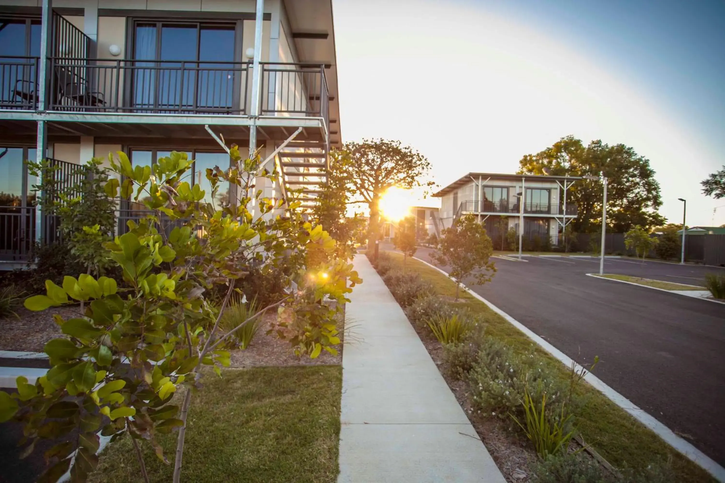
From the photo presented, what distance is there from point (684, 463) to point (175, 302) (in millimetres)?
4068

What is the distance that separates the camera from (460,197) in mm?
46656

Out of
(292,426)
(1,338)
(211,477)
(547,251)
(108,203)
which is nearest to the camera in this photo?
(211,477)

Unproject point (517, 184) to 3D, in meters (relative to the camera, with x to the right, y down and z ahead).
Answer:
(16.21, -5.97, 42.56)

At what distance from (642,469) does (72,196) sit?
36.4ft

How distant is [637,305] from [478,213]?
26.7 meters

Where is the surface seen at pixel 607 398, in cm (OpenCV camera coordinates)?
(278, 178, 461)

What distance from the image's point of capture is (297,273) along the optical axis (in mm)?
2678

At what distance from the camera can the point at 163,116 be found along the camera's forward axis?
8.53 metres

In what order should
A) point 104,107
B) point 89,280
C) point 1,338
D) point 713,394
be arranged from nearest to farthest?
point 89,280 < point 713,394 < point 1,338 < point 104,107

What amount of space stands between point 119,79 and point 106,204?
3.75m

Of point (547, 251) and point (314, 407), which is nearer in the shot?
point (314, 407)

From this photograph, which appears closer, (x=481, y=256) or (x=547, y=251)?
(x=481, y=256)

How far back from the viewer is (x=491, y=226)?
41969 mm

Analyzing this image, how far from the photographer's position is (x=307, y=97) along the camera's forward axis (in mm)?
8359

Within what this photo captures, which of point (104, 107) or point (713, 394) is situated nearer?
point (713, 394)

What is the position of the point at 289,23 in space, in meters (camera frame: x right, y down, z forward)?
(-2.05, -6.12, 11.36)

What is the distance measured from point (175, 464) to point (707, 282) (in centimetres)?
1599

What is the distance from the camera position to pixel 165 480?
9.38ft

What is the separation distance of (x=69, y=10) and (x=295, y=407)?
11381mm

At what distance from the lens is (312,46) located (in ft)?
42.6

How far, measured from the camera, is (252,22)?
32.5 feet

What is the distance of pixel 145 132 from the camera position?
9602 mm
